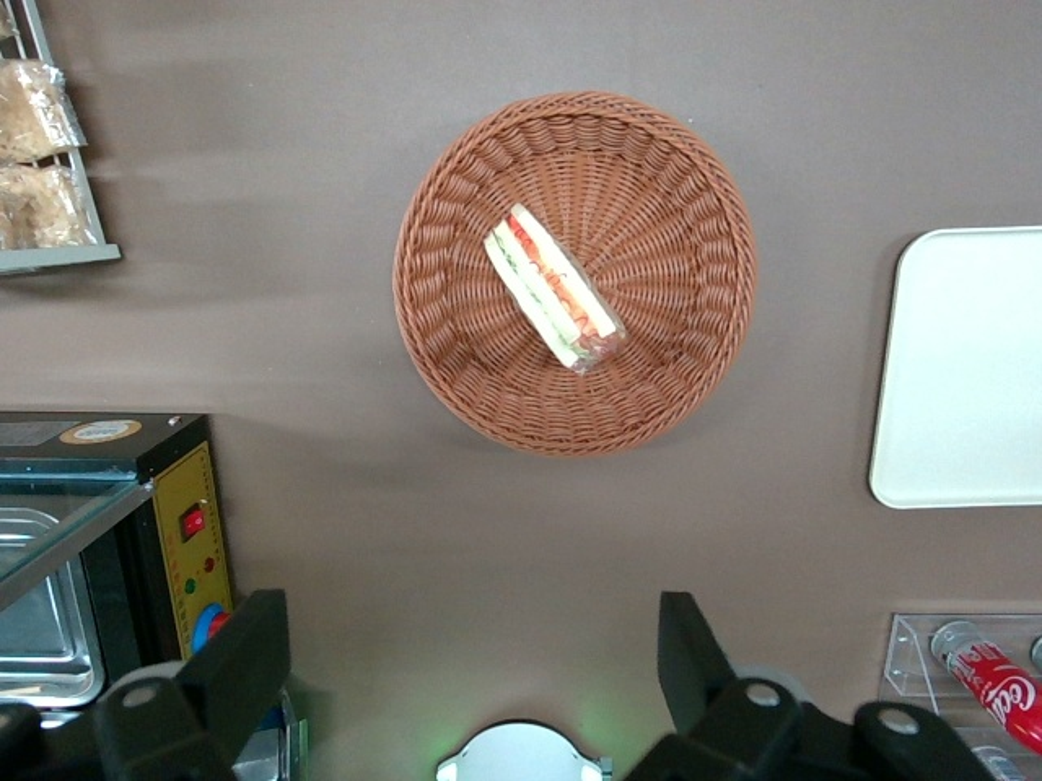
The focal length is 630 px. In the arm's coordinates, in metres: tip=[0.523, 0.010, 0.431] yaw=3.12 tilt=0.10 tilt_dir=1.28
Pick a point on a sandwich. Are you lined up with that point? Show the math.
Sandwich: pixel (554, 288)
Where the gripper would land: (521, 336)
Error right in the image ≈ 0.028 m
Error up in the image ≈ 0.050 m
Image right, in the arm's axes = (cos(yaw), sin(yaw)) = (cos(3.12), sin(3.12)) = (-1.000, 0.022)
Image up, in the arm's axes = (-sin(yaw), cos(yaw)) = (-0.022, -1.000)
Move = error right × image right + error up × image up = 0.028 × (-1.000, 0.022) + 0.050 × (-0.022, -1.000) = (-0.029, -0.049) m
Goal = tip + move = (0.523, 0.010) + (-0.029, -0.049) = (0.494, -0.039) m
Distance to move = √((-0.029)² + (-0.049)²) = 0.057 m
Lined up (within 0.02 m)? 0.057 ≥ 0.02, so no
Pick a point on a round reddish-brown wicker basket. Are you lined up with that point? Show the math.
Round reddish-brown wicker basket: pixel (684, 196)
Where the gripper would land: (521, 336)
Error right in the image ≈ 0.135 m
Error up in the image ≈ 0.118 m
Image right, in the arm's axes = (cos(yaw), sin(yaw)) = (cos(3.12), sin(3.12)) = (-1.000, 0.022)
Image up, in the arm's axes = (-sin(yaw), cos(yaw)) = (-0.022, -1.000)
Move = error right × image right + error up × image up = 0.135 × (-1.000, 0.022) + 0.118 × (-0.022, -1.000) = (-0.138, -0.115) m
Goal = tip + move = (0.523, 0.010) + (-0.138, -0.115) = (0.385, -0.105) m
Distance to move = √((-0.138)² + (-0.115)²) = 0.180 m
Lined up (within 0.02 m)? 0.180 ≥ 0.02, so no
